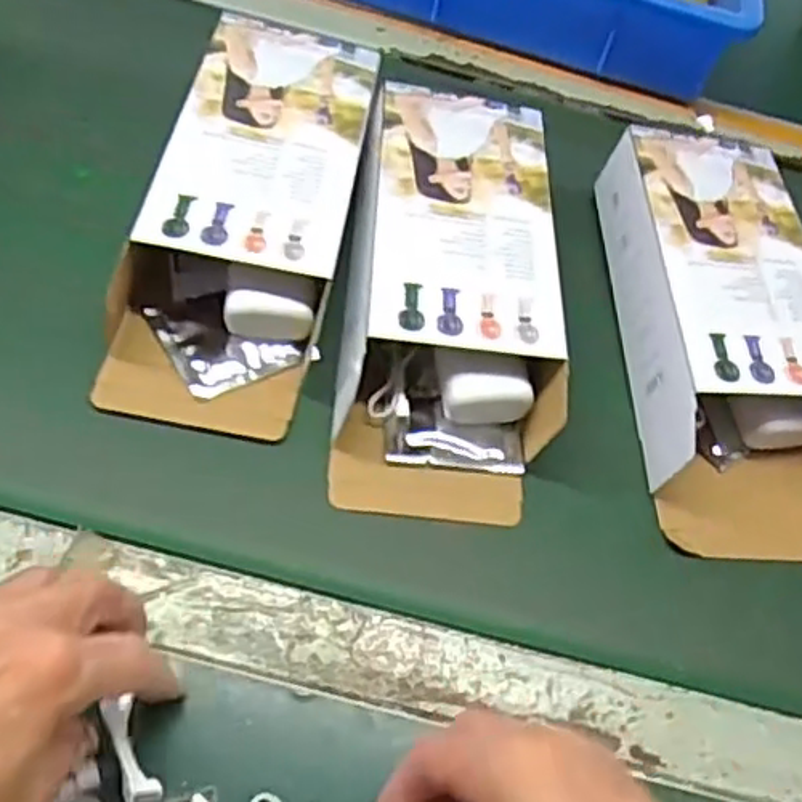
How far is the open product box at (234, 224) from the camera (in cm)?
48.2
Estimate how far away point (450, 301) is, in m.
0.449
